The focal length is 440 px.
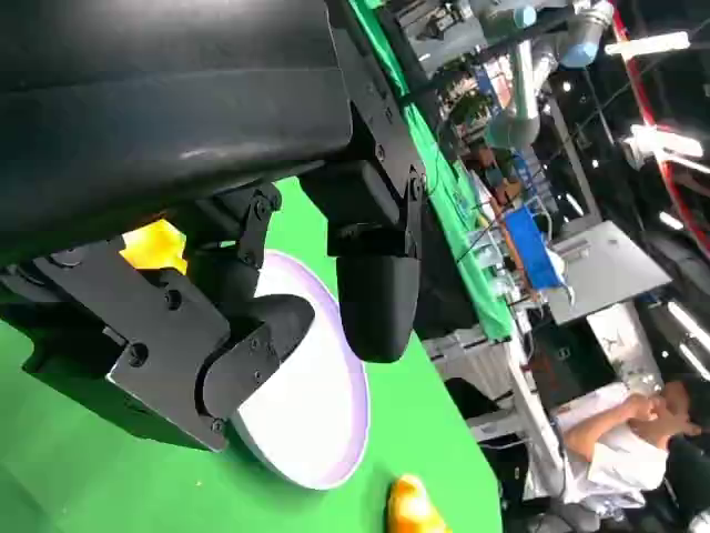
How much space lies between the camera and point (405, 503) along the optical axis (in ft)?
1.32

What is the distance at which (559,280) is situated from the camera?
3.858ft

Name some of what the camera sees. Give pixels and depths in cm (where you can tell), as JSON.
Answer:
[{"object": "person", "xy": [621, 445]}, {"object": "plate", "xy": [323, 445], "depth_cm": 36.6}]

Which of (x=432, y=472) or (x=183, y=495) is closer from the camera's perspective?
(x=183, y=495)

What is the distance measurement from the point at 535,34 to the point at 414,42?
818mm

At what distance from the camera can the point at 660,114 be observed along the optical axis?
4655 millimetres

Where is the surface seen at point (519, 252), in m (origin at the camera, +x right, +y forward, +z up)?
(0.428, 1.178, 0.042)

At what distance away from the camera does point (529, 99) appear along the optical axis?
1545mm

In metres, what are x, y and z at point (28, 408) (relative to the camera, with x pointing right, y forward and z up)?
(-0.148, 0.192, -0.063)

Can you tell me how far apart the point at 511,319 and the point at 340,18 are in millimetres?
901

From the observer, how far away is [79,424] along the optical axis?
20.7 centimetres

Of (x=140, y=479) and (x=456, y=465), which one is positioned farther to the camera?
(x=456, y=465)

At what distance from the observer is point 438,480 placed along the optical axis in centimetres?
55.3

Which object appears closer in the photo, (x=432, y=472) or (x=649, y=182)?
(x=432, y=472)

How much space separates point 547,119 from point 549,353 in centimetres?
409.6

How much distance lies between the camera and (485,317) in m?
1.16

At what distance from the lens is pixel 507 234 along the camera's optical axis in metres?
1.20

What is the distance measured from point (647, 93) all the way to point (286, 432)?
5.63m
